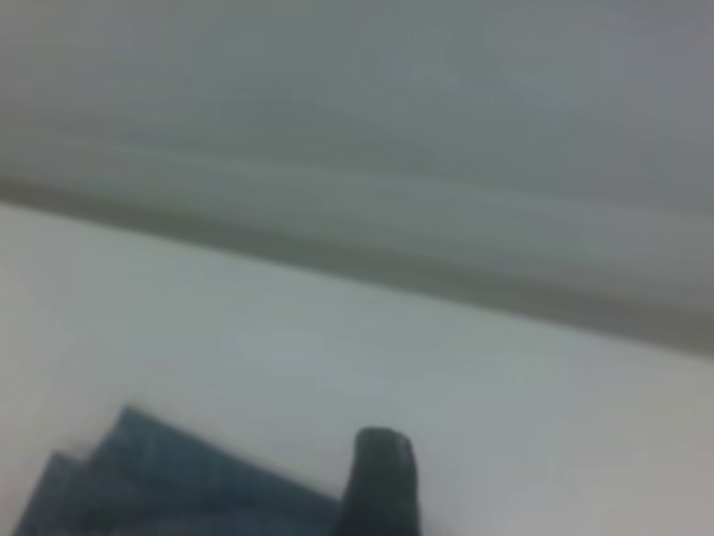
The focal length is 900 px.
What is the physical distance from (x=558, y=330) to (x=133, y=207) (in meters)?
0.37

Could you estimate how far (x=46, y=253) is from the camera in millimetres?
711

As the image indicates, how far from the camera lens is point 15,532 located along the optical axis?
601 millimetres

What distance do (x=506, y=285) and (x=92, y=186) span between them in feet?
1.20

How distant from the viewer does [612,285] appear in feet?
2.09

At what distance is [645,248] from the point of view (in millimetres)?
611

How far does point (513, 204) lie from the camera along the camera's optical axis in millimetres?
615

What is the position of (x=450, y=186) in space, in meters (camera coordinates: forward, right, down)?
(0.618, 0.064, -0.056)

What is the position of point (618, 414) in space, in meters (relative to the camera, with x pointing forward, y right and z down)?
(0.580, 0.164, 0.092)

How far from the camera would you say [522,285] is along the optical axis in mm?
653

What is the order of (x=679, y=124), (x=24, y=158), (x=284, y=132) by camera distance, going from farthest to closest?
(x=24, y=158)
(x=284, y=132)
(x=679, y=124)

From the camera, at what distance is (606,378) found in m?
0.59

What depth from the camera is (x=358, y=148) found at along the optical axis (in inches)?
24.15

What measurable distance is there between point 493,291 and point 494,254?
0.03 meters

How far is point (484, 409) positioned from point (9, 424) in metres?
0.34

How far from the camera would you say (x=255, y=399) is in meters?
0.62

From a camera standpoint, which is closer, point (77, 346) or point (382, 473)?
point (382, 473)

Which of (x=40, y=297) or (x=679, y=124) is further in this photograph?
(x=40, y=297)

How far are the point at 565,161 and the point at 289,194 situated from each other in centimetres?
22.4

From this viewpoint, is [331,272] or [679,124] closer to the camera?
[679,124]

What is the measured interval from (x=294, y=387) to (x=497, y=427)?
0.14m

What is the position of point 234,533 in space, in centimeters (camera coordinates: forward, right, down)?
(57.2, -7.8, 16.9)

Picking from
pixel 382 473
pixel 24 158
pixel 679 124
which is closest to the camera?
pixel 382 473
